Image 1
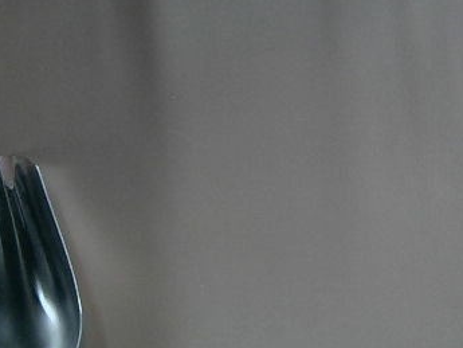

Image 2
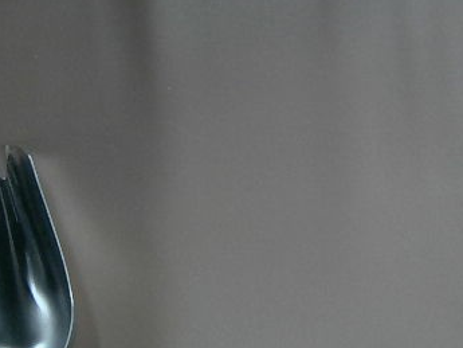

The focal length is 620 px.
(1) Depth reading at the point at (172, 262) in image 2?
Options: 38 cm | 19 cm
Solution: 38 cm
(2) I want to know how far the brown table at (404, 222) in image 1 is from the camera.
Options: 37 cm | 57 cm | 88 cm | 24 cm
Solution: 37 cm
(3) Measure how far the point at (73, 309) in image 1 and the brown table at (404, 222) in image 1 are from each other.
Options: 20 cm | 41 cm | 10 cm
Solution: 20 cm
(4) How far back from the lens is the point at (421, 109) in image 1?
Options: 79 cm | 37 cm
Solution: 37 cm
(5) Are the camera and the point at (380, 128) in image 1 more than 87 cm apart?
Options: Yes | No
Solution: No
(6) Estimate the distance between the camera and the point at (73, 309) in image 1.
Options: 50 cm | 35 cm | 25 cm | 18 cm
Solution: 35 cm
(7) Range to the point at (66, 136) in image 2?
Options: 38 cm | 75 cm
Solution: 38 cm
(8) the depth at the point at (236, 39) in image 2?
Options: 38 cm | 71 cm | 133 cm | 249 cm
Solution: 38 cm
